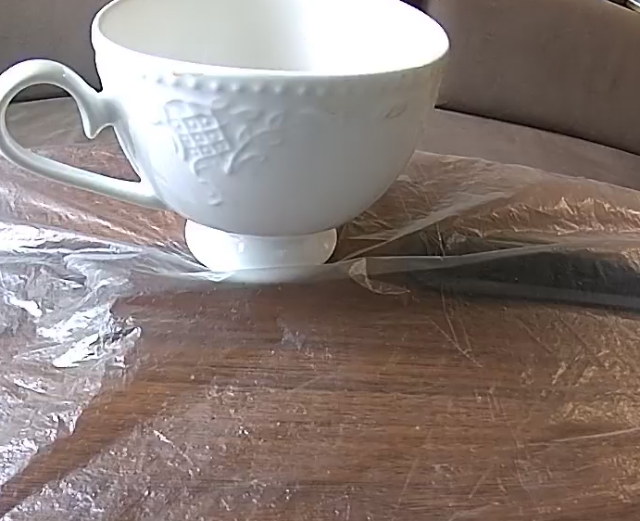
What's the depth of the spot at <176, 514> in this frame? About 10.2 centimetres
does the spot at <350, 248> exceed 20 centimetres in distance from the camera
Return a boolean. False
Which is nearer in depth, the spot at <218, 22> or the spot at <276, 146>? The spot at <276, 146>
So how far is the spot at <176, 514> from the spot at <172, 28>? About 11.9 centimetres
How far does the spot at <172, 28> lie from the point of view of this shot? About 13.9 centimetres
